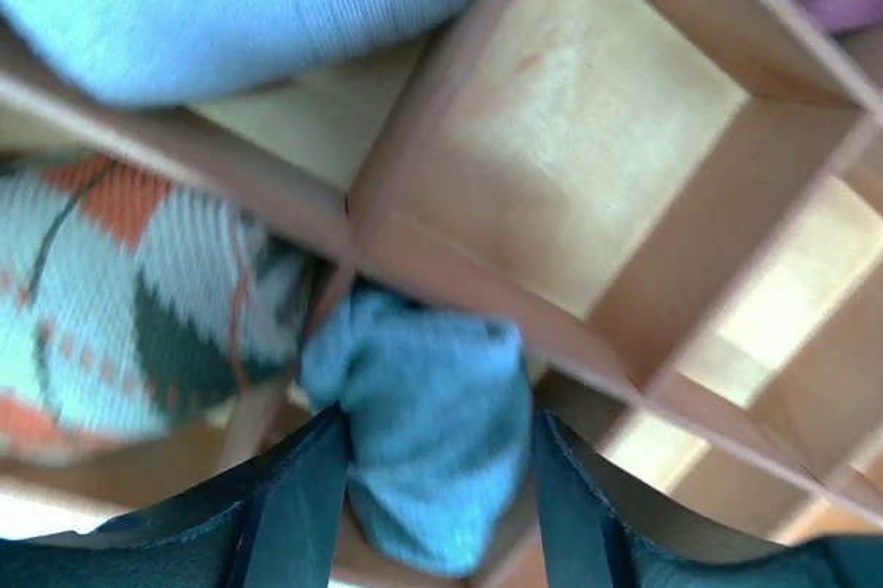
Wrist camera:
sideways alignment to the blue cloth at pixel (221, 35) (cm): 3.5 to the left
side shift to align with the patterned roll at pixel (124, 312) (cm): 5.2 to the left
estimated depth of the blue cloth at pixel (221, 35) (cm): 9.4
